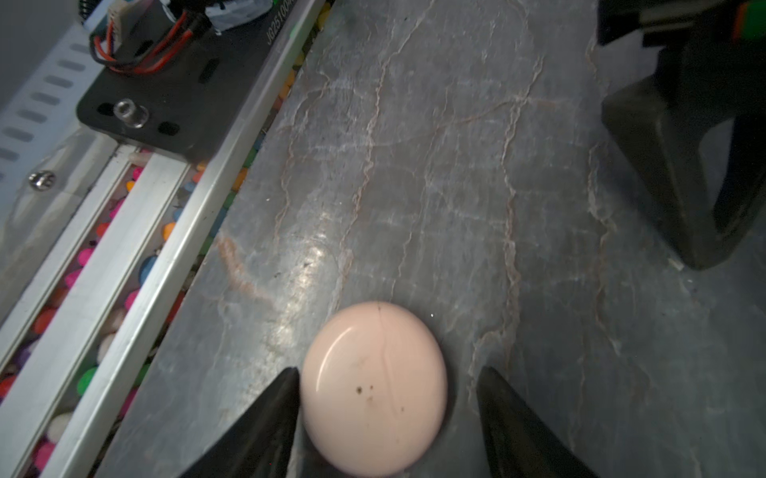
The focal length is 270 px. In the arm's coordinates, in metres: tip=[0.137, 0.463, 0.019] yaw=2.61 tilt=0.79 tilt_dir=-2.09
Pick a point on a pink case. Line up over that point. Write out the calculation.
Pink case: pixel (375, 388)
Where the gripper would land: (386, 385)
Offset right in the image ≈ -0.004 m
Offset up in the image ≈ 0.000 m
Image right, in the arm's axes = (cos(yaw), sin(yaw)) = (cos(2.61), sin(2.61)) = (-0.862, 0.507)
Image up, in the arm's axes = (-sin(yaw), cos(yaw)) = (-0.507, -0.862)
Move = offset right * image right + offset up * image up = -0.004 * (-0.862, 0.507) + 0.000 * (-0.507, -0.862) = (0.003, -0.002) m
Target = tip + move = (0.137, 0.463) + (0.003, -0.002) = (0.140, 0.461) m
Length of the move = sqrt(0.003^2 + (-0.002)^2) = 0.004 m
Lined up already (within 0.02 m)? 0.004 < 0.02, so yes
